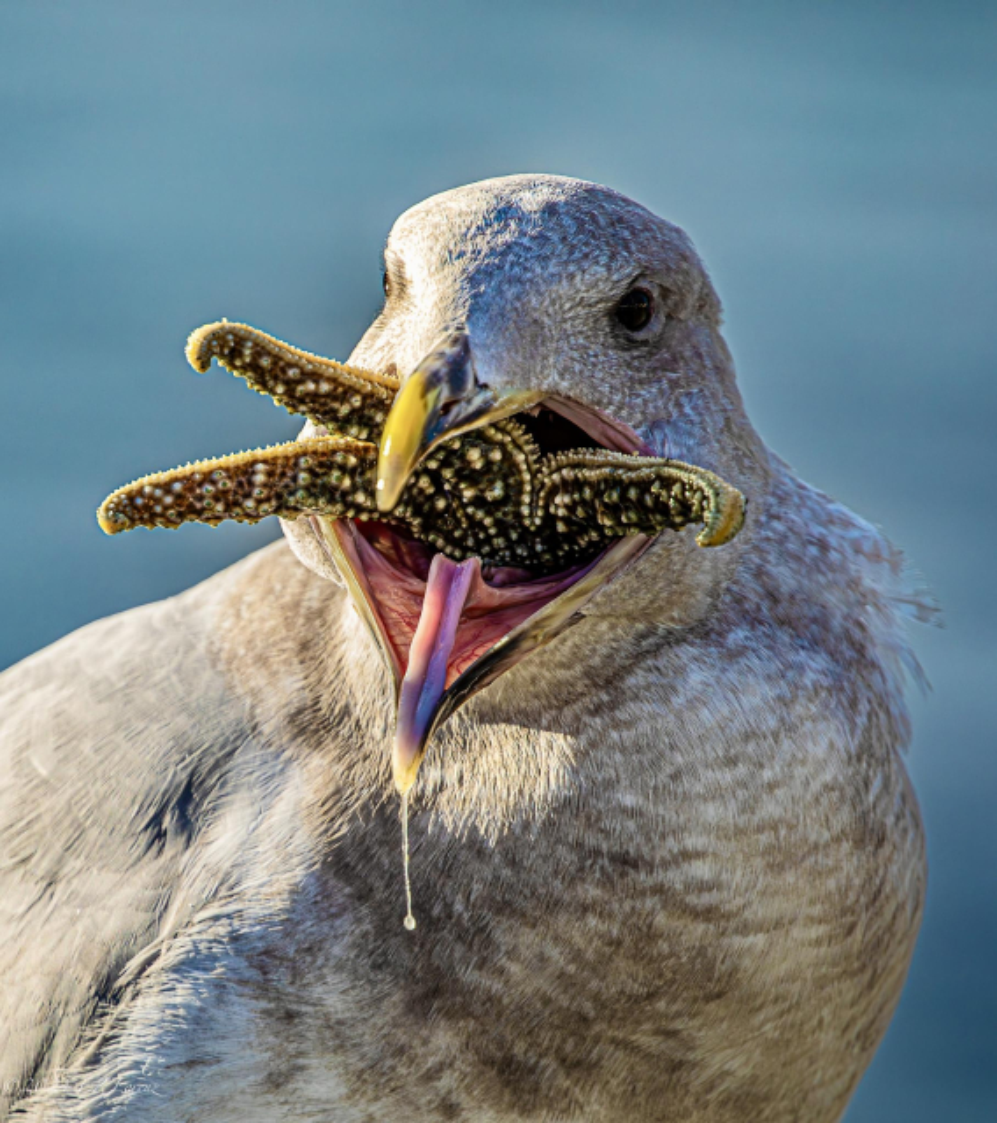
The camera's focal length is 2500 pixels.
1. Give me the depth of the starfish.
Approximately 48.8 cm
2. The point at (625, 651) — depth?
Approximately 54.3 cm
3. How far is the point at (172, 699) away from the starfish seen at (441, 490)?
Approximately 13.9 cm
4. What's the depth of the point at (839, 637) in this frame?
Approximately 57.4 cm
